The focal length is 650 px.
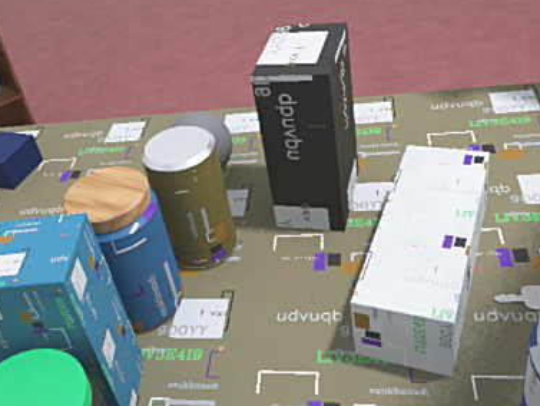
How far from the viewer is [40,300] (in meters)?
0.400

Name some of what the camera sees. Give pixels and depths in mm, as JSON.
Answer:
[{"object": "jar", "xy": [131, 241], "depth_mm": 502}, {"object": "box", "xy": [39, 301], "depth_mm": 401}]

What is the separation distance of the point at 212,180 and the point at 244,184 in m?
0.145

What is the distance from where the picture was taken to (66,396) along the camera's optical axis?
0.386 m

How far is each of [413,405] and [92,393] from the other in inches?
8.86

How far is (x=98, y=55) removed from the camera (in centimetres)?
259.7

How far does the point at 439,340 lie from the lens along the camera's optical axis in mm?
476

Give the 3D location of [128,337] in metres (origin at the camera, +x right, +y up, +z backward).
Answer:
(-0.110, -0.104, -0.505)

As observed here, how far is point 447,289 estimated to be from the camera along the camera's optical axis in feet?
1.581

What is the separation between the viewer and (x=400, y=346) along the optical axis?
1.626 feet

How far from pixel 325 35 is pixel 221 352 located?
28.5 cm

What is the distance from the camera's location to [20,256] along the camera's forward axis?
0.413m

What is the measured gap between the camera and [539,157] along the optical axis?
67.5cm

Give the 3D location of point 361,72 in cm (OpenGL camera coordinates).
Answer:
(29.8, 42.8, -216.7)
